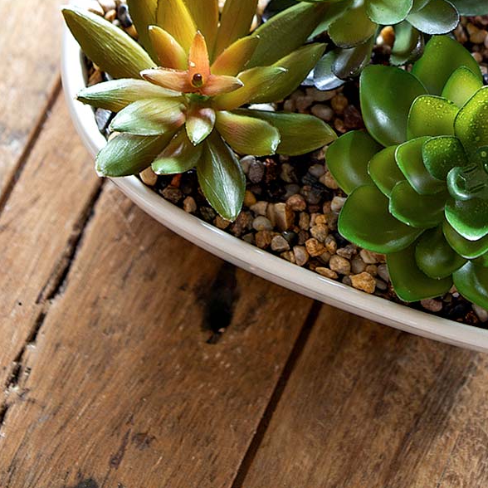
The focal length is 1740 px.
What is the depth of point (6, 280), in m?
0.62
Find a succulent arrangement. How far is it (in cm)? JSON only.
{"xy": [404, 2], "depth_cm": 53.8}
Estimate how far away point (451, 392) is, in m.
0.61
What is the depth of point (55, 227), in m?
0.62
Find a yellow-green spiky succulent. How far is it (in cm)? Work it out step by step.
Location: (199, 79)
Edge pixels: (68, 26), (334, 134)
Span in pixels = sqrt((334 - 68)^2 + (134 - 26)^2) = 287 px
Actual span: about 9.0 cm
Depth = focal length * actual span / span in pixels = 1740 * 9.0 / 287 = 54.6 cm
